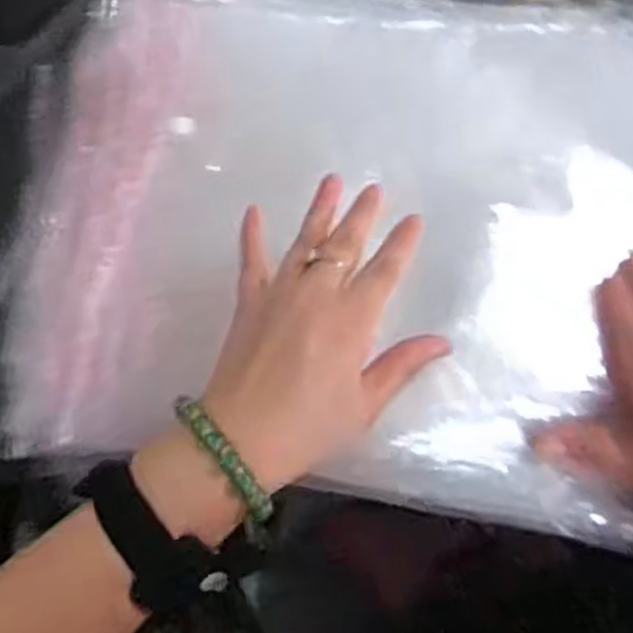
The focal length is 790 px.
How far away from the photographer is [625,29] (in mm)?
551

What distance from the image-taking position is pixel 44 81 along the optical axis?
536mm

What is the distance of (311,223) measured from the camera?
433 millimetres

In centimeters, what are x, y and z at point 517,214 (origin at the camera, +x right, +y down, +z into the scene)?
(13.5, -7.1, 53.6)

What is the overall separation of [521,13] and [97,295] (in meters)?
0.362

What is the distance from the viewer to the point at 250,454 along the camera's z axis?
0.377 metres

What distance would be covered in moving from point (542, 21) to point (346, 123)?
6.64 inches

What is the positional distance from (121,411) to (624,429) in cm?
27.8

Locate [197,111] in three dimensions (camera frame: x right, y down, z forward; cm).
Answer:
(-7.9, -13.6, 50.3)

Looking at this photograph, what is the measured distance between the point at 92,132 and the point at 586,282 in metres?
0.334

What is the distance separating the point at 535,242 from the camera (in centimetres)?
52.9

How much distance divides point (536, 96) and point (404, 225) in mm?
190

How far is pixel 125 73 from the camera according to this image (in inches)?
20.01

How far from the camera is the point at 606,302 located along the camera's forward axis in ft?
1.644

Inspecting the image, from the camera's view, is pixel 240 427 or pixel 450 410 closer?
pixel 240 427

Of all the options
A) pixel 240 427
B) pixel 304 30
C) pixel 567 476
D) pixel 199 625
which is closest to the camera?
pixel 240 427

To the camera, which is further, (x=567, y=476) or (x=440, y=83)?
(x=440, y=83)

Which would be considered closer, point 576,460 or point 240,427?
point 240,427

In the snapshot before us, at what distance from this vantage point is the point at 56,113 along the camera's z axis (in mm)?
547

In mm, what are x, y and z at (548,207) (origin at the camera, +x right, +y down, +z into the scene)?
(156, -75, 536)

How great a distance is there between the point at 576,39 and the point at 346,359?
32.1 centimetres

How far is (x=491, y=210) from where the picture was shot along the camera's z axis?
1.760 feet

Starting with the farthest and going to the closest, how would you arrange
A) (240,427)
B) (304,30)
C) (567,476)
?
1. (304,30)
2. (567,476)
3. (240,427)
